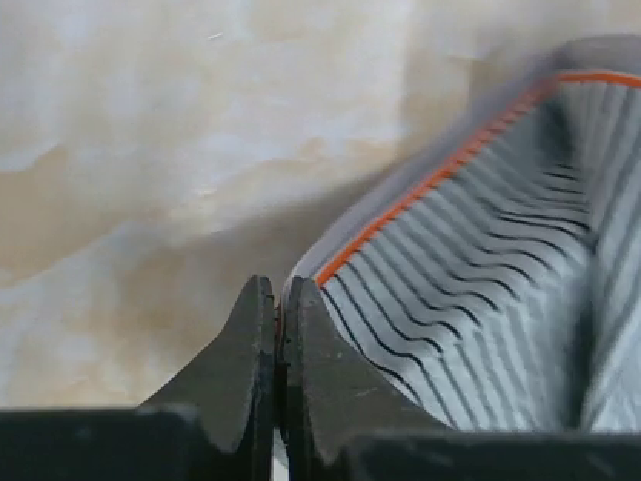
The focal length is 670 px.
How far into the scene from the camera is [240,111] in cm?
17.8

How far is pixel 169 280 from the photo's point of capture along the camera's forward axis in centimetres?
17.4

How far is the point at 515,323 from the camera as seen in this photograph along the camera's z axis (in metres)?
0.189

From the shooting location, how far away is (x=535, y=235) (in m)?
0.190

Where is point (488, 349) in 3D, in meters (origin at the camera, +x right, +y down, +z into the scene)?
(0.046, 0.030, 0.186)

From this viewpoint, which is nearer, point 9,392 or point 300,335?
point 300,335

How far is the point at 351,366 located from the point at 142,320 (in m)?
0.089

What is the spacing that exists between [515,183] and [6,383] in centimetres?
14.5

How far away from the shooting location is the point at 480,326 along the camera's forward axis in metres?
0.185

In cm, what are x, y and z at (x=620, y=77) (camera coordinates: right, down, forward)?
(7.9, -4.3, 17.8)

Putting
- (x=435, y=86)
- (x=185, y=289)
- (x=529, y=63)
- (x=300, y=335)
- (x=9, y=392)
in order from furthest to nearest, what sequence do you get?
(x=529, y=63) > (x=435, y=86) > (x=185, y=289) > (x=9, y=392) > (x=300, y=335)

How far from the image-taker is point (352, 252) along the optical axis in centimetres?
16.9

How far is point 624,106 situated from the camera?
7.04 inches

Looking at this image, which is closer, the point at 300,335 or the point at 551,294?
the point at 300,335

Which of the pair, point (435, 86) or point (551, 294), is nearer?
point (551, 294)

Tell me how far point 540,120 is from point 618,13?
0.093 m

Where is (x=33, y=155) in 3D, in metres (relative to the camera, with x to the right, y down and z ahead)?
(-0.068, -0.020, 0.152)

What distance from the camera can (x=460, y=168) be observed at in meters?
0.187

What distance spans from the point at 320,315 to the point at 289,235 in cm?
7.2

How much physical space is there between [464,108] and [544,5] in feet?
0.171

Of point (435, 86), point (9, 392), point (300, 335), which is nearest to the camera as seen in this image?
point (300, 335)

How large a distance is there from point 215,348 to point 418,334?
0.281ft

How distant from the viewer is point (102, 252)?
0.164 m
